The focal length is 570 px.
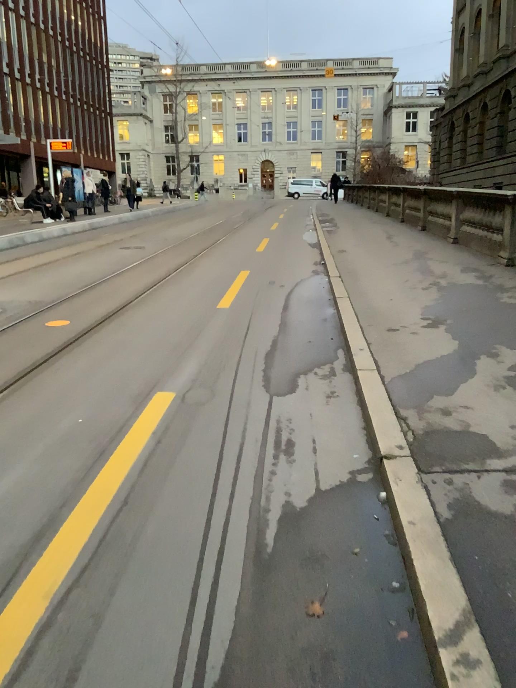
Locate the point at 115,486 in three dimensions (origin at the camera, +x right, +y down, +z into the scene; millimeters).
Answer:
(-718, 762, 2906)

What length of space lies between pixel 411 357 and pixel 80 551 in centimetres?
295

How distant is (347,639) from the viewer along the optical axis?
6.22 feet

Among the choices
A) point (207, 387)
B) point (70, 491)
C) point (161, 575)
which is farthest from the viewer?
point (207, 387)

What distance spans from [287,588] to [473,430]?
5.25 ft

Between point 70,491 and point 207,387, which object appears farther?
point 207,387

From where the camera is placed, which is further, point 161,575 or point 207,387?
point 207,387

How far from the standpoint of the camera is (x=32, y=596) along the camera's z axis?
2.13 metres

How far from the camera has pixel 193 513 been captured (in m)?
2.66

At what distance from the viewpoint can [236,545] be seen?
2418mm

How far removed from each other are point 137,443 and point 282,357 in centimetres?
187

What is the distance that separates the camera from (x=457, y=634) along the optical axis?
1796mm

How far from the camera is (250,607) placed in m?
2.06

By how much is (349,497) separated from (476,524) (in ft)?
1.99

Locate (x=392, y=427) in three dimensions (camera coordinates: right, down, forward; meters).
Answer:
(0.79, 0.53, 3.33)

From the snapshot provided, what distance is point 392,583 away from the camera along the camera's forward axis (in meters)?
2.14

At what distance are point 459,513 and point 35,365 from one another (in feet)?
12.4

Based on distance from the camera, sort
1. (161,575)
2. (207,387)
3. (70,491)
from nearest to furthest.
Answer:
(161,575) → (70,491) → (207,387)

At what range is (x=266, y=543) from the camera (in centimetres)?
243

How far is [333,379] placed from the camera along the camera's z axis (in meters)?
4.39

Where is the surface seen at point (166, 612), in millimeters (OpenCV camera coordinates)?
(-322, 987, 2043)

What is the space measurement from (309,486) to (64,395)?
216cm
